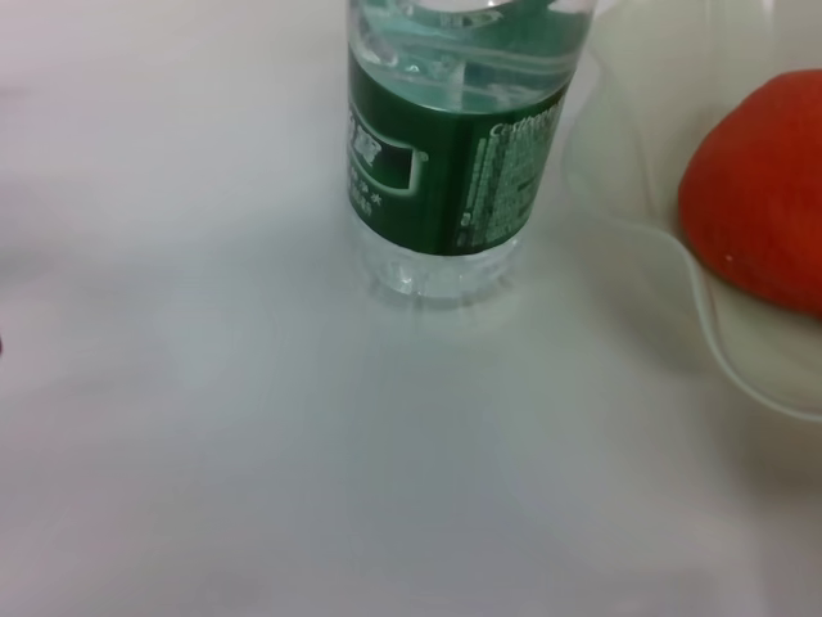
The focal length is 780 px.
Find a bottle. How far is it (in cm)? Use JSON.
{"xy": [448, 154], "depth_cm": 19.5}
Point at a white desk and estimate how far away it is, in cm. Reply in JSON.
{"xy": [258, 464], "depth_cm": 21.6}
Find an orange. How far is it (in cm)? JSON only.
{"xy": [758, 193], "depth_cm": 22.8}
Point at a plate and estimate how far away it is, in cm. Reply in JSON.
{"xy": [719, 348], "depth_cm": 24.8}
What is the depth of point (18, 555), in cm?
19.7
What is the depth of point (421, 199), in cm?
21.0
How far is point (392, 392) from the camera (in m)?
0.233
